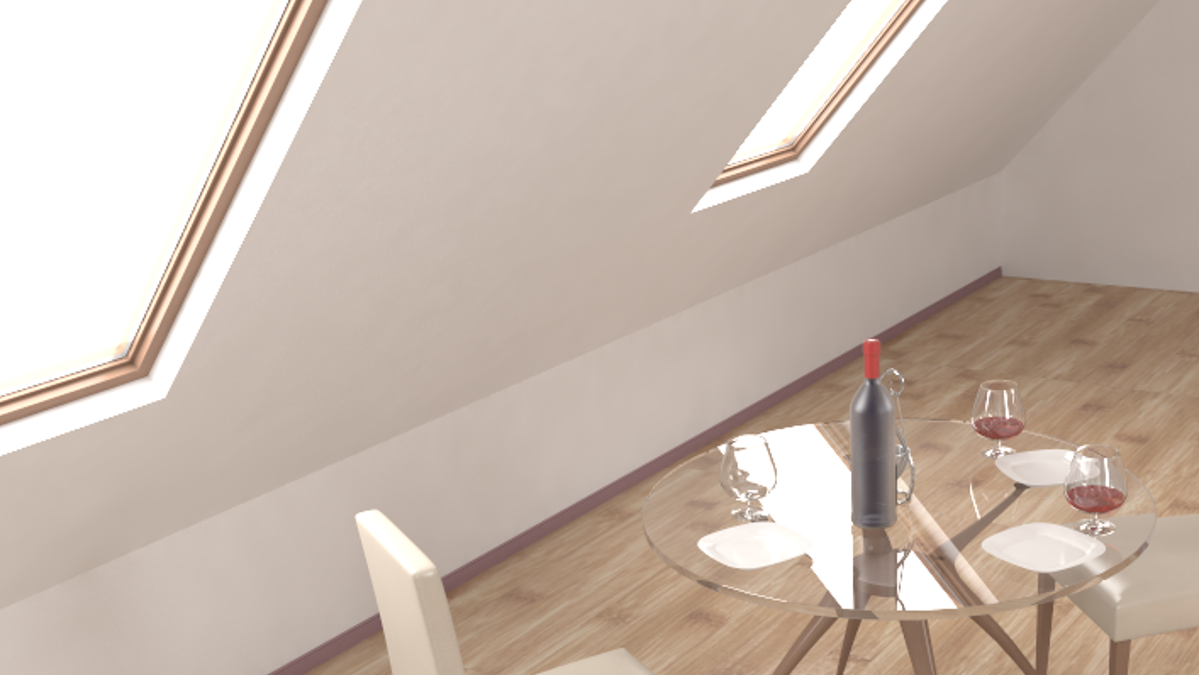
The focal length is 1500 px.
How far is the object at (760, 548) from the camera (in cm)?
334.5
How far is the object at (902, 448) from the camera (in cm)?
353.2
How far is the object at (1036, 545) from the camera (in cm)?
323.9
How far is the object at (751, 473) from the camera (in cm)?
353.0
